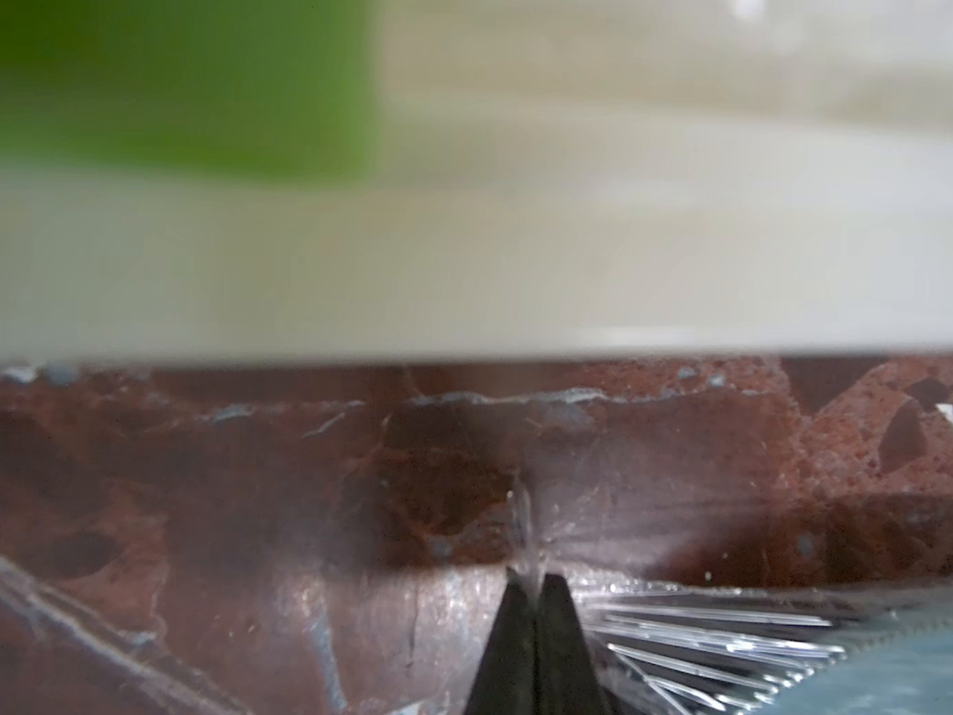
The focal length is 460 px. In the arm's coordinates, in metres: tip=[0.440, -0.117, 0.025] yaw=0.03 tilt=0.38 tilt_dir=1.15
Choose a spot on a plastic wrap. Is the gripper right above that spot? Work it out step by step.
Plastic wrap: at (729, 684)
Spot straight below the gripper: (527, 560)
Error right in the image: about 0.048 m
Error up in the image: about -0.029 m
Image right, in the arm's axes = (cos(yaw), sin(yaw)) = (cos(0.03), sin(0.03)) = (1.000, 0.030)
Image up, in the arm's axes = (-sin(yaw), cos(yaw)) = (-0.030, 1.000)
Move = error right * image right + error up * image up = 0.048 * (1.000, 0.030) + (-0.029) * (-0.030, 1.000) = (0.049, -0.028) m
Goal = tip + move = (0.440, -0.117) + (0.049, -0.028) = (0.489, -0.145) m
Distance to move = sqrt(0.049^2 + (-0.028)^2) = 0.056 m
Lined up (within 0.02 m)? 0.056 >= 0.02, so no
